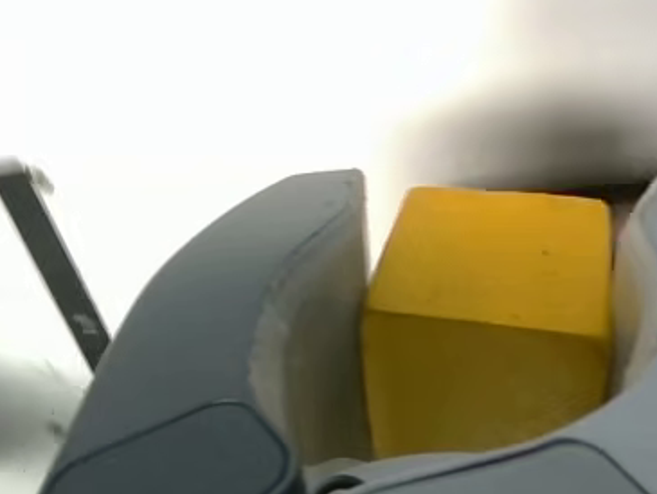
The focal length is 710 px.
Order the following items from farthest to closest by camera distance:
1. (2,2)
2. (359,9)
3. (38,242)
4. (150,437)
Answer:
(38,242)
(2,2)
(359,9)
(150,437)

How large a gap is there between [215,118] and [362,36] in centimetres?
6.5

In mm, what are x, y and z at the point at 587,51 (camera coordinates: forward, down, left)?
(223, -63, -84)

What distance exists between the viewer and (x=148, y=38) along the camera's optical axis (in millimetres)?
255

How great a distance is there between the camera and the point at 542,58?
228 millimetres

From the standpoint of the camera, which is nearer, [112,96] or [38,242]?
[112,96]

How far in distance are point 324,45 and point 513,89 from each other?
0.07 m

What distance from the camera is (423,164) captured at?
25.6 cm

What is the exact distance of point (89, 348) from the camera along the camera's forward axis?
0.34m

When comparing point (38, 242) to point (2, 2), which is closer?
point (2, 2)

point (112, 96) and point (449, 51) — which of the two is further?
point (112, 96)

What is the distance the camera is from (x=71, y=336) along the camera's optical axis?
1.110ft

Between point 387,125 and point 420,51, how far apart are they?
2.9 centimetres

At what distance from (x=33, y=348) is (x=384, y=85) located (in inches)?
8.66

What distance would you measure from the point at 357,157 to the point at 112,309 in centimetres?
14.0

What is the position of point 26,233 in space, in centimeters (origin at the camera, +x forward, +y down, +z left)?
(31.3, -0.6, 13.2)

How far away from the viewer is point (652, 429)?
6.1 cm

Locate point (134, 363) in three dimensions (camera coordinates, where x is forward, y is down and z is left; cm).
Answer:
(8.2, 1.3, 2.2)

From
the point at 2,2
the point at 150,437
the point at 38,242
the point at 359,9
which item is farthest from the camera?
the point at 38,242

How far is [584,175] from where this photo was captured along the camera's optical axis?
244mm

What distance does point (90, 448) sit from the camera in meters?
0.07

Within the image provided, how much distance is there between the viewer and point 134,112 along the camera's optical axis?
27.1cm

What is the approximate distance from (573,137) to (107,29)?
6.71 inches
